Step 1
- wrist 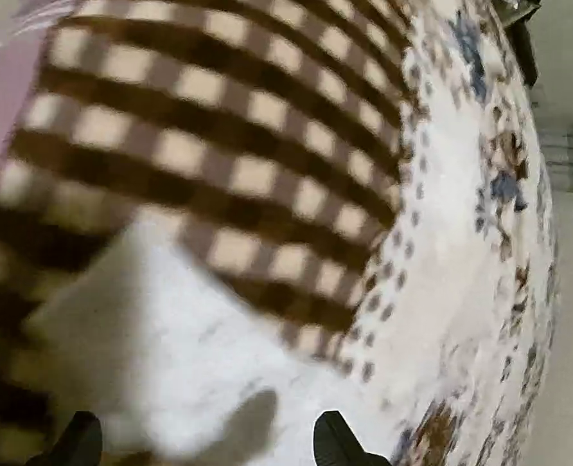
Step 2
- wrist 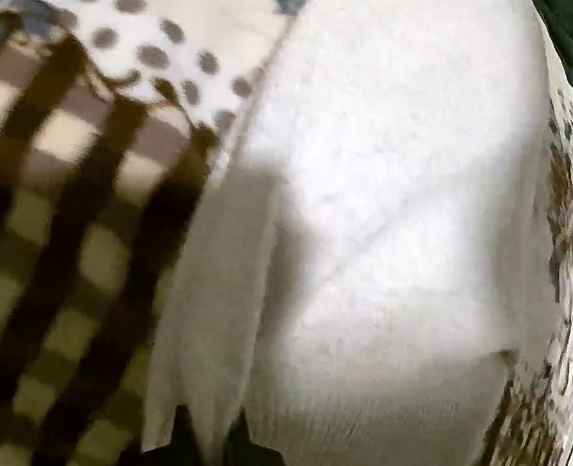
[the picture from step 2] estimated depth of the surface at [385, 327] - 7.0 inches
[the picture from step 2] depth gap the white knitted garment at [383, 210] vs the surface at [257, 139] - 1.1 inches
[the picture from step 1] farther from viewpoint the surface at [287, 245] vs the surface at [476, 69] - the surface at [476, 69]
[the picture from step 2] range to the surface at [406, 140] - 7.5 inches
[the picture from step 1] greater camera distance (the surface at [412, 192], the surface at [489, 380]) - the surface at [489, 380]
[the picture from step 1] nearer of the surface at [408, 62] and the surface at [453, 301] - the surface at [408, 62]
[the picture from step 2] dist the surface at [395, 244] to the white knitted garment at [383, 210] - 0.7 inches
